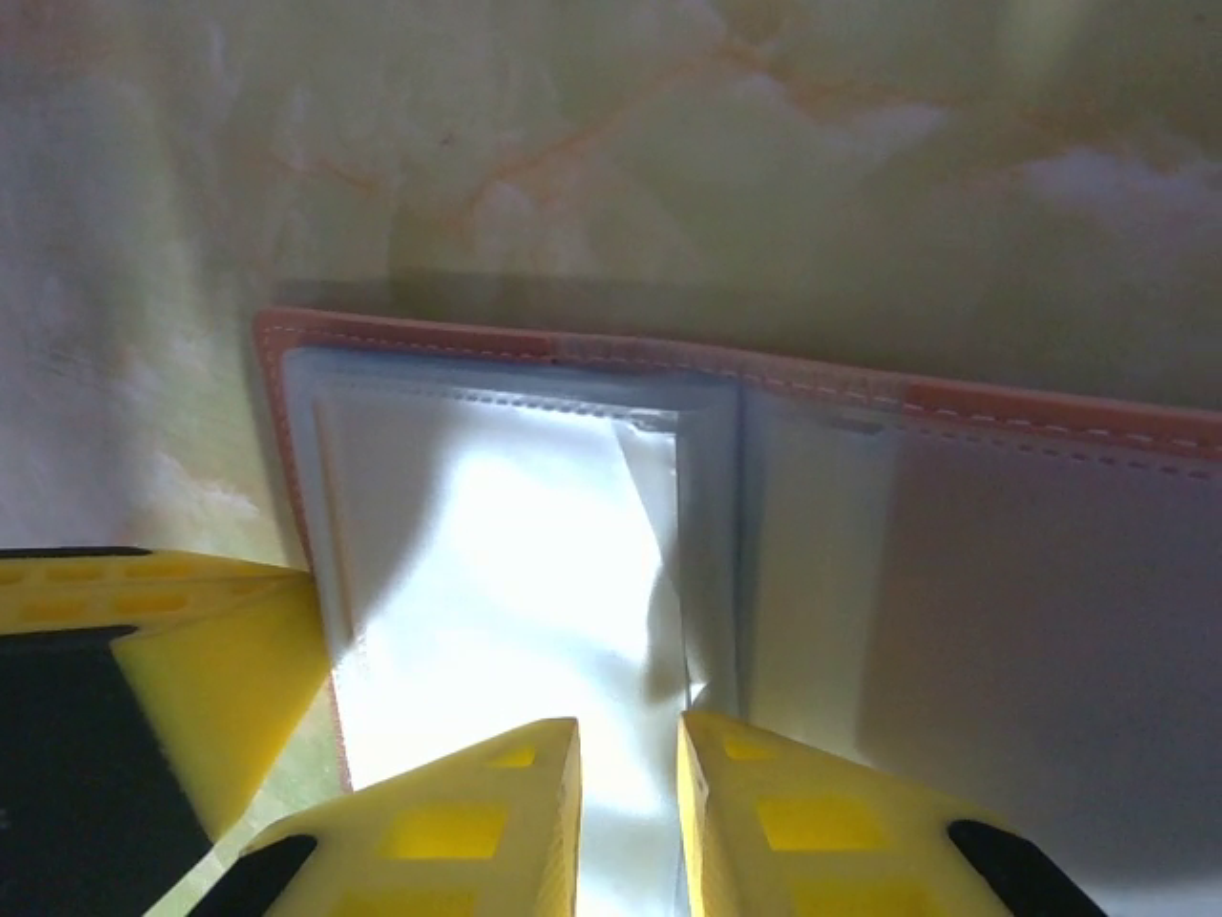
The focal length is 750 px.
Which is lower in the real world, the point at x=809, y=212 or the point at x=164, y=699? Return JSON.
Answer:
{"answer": "point at x=809, y=212"}
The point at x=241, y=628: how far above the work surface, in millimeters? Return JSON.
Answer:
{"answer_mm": 23}
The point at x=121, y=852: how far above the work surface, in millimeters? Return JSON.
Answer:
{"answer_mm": 47}
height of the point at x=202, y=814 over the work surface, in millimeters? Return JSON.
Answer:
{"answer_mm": 38}
